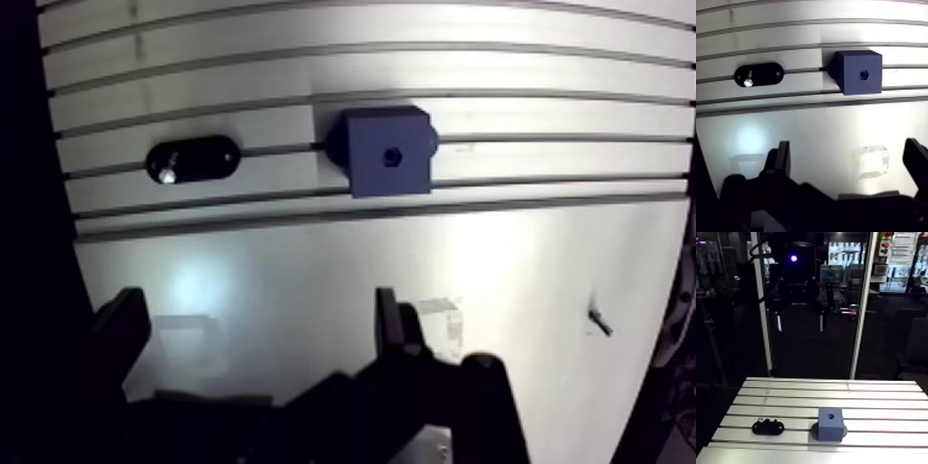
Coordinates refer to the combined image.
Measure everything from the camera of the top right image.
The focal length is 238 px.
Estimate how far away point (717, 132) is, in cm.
51.5
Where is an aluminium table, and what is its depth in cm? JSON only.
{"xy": [811, 142], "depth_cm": 53.8}
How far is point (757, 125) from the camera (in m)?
0.514
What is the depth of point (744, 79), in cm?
46.9
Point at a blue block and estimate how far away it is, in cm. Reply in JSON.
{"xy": [857, 73], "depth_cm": 41.9}
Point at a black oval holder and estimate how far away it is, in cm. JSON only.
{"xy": [759, 74], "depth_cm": 46.7}
